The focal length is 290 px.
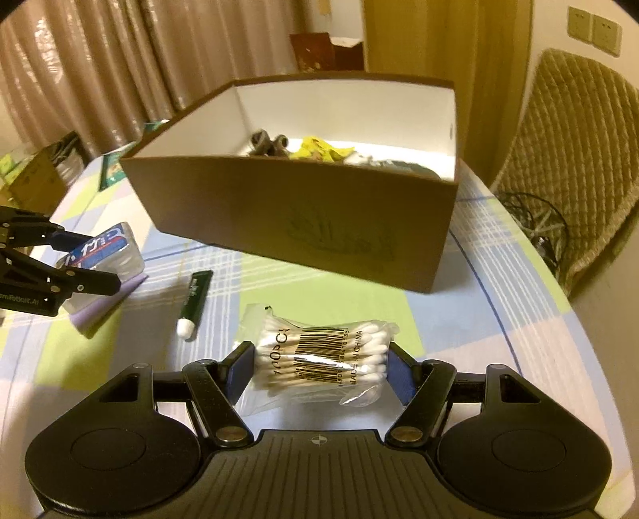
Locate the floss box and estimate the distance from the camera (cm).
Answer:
[108, 248], 19.3 cm

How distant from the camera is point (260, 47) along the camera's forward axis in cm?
108.5

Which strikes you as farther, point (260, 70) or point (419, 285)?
point (260, 70)

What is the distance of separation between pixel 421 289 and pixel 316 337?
147 millimetres

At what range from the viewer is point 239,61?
1.13 m

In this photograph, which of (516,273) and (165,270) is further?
(165,270)

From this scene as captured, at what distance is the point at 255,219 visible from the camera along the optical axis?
0.845 feet

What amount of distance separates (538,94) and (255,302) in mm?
834

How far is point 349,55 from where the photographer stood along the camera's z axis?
0.41m

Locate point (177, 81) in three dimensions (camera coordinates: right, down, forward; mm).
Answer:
(-679, -945, 1105)

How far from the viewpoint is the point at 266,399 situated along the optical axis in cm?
13.2

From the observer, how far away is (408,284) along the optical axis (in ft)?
0.81

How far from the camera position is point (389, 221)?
0.20 metres

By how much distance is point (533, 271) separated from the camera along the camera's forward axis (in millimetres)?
247

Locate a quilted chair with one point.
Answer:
[579, 160]

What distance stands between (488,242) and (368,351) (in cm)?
23.1

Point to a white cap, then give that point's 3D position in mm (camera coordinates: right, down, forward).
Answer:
(185, 329), at (-116, 46, 243)

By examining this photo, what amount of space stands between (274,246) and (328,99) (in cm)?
25.4

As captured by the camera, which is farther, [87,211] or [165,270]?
[87,211]

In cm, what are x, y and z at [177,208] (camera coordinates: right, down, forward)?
(-15.0, -7.3, 29.2)
